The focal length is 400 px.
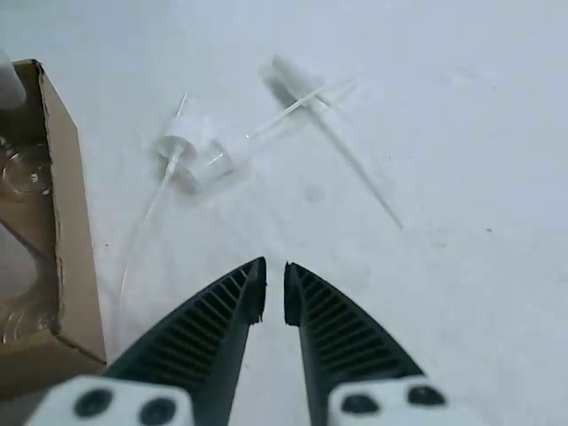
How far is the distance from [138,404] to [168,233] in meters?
0.16

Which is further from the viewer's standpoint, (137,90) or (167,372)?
(137,90)

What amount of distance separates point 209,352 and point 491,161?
0.23m

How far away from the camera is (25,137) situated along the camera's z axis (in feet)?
0.80

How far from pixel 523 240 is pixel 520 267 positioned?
0.02m

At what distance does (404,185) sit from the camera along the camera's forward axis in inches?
9.85

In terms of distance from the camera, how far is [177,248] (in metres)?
0.22

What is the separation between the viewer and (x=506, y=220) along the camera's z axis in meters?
0.24

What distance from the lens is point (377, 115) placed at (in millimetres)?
279

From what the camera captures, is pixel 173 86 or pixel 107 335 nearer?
pixel 107 335

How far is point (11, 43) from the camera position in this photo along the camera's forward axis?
0.30m

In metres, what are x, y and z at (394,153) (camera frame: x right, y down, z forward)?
(0.067, -0.039, 0.262)

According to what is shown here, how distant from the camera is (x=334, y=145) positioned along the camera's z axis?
26.4 cm

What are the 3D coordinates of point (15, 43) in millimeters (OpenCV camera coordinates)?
(-211, -130, 303)

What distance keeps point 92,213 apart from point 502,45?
0.33 metres

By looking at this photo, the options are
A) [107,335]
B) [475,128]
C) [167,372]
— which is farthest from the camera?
[475,128]

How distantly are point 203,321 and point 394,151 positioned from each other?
0.644 feet

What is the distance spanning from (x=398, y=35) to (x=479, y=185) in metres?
0.15

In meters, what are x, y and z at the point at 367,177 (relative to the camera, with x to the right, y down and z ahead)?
(0.048, -0.023, 0.252)

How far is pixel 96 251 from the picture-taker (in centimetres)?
21.9

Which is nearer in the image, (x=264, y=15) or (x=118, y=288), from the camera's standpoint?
(x=118, y=288)

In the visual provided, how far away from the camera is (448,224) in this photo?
23.7 centimetres

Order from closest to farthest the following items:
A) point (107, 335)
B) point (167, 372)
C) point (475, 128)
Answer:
point (167, 372), point (107, 335), point (475, 128)
